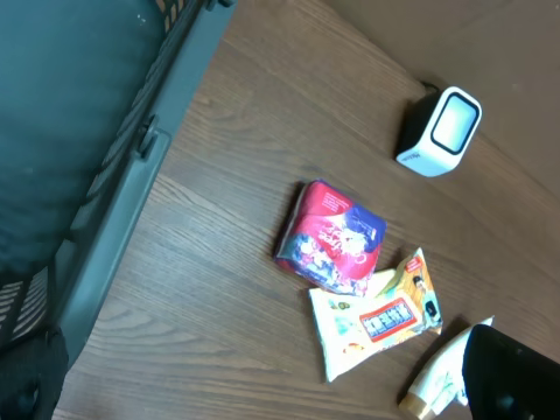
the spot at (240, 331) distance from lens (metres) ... 0.495
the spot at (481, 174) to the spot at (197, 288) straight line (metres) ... 0.583
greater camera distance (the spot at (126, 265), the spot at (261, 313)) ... spot at (261, 313)
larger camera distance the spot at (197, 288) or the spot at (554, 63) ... spot at (554, 63)
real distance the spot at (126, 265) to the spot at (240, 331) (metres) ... 0.171
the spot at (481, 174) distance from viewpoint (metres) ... 0.745
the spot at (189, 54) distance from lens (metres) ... 0.210
